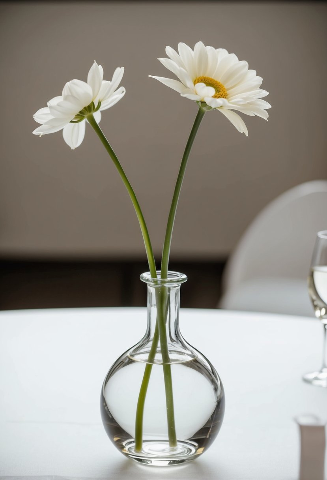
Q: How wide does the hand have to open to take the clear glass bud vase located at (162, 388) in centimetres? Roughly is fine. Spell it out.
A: Nine centimetres.
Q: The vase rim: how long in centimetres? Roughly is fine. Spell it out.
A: Three centimetres.
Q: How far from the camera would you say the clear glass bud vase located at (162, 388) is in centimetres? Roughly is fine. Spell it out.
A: Sixty-four centimetres.
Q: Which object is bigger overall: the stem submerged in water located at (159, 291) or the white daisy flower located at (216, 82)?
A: The stem submerged in water.
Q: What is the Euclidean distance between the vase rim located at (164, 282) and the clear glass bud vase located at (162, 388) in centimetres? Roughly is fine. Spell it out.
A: Eight centimetres.
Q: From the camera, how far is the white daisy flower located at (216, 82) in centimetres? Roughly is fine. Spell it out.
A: Sixty-five centimetres.
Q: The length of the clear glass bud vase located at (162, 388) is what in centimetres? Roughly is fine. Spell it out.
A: Fourteen centimetres.
